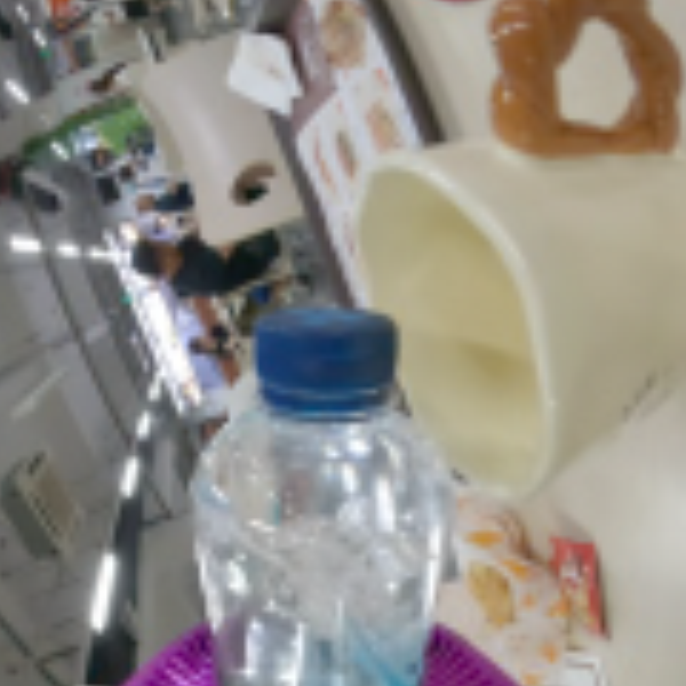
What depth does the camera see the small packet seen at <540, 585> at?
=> Approximately 0.299 m.
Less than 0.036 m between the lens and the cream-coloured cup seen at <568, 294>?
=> No.
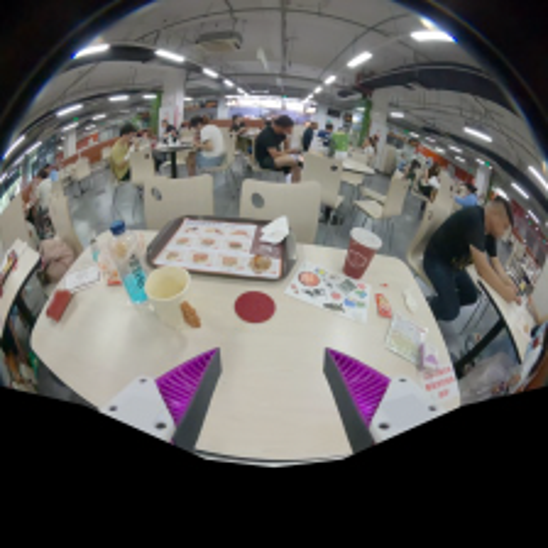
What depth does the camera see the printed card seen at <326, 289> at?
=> Approximately 0.535 m.
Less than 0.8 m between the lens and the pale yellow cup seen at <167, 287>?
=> Yes.
